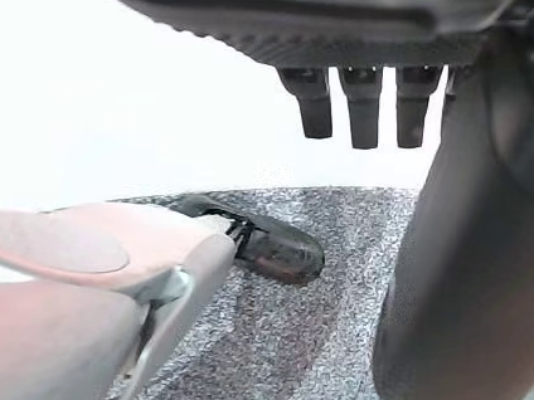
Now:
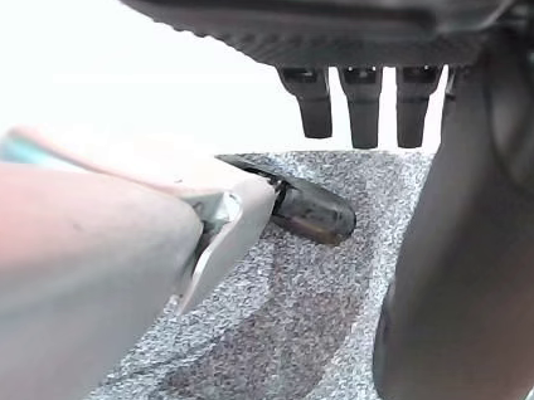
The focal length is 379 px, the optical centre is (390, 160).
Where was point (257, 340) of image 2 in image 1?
[217, 386]
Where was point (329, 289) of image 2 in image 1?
[295, 332]
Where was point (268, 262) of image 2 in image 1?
[232, 304]
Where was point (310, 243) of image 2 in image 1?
[276, 284]
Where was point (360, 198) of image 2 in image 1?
[330, 236]
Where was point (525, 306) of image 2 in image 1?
on the gripper
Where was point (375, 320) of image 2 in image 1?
[343, 363]
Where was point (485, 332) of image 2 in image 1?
on the gripper
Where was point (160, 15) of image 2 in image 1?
on the gripper
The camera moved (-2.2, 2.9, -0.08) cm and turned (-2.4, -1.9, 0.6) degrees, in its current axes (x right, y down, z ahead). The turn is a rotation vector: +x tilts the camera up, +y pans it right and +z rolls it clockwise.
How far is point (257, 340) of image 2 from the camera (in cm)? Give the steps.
In image 1: (217, 386)
Lens distortion: small
Corrected for the turn = (217, 386) rotated by (2.4, 1.9, -0.6) degrees = (238, 364)
Parallax in y = 364 − 340 = 24 px
Pixels from centre = 364 − 160 = 204 px
Depth = (focal length × move down − pixels from centre × move ahead) / parallax = (379 × 2.9 − 204 × (-0.08)) / 24 = (1099.1 − (-16.32)) / 24 = 1115.42 / 24 = 46.5 cm
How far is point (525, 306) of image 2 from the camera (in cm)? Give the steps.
In image 1: it moves with the camera, so can't triangulate
Depth ≈ 6.0 cm
